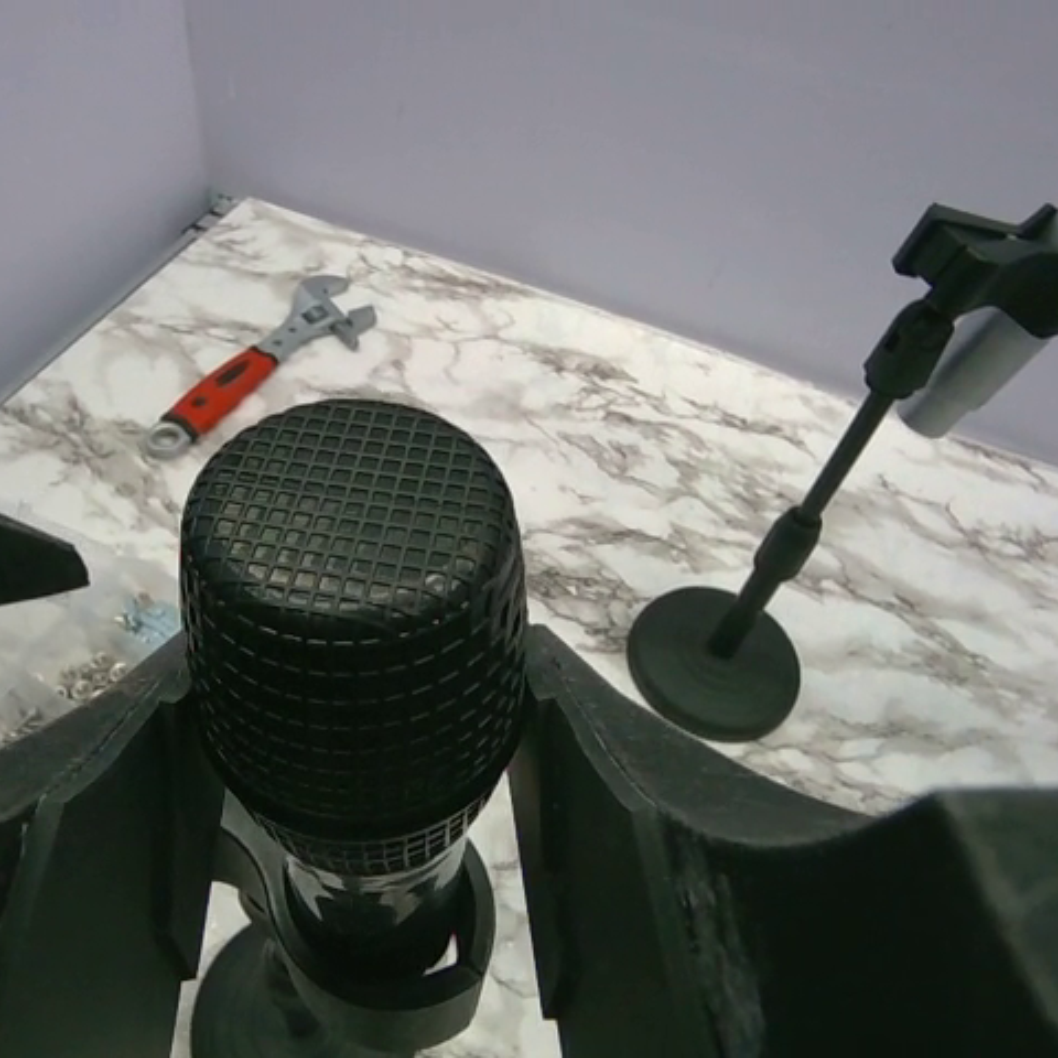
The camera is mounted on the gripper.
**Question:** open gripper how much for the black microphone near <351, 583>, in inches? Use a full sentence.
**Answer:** The black microphone near <351, 583> measures 1.7 in across.

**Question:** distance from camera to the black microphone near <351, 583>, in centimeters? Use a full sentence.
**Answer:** The black microphone near <351, 583> lies at roughly 9.8 cm from the camera.

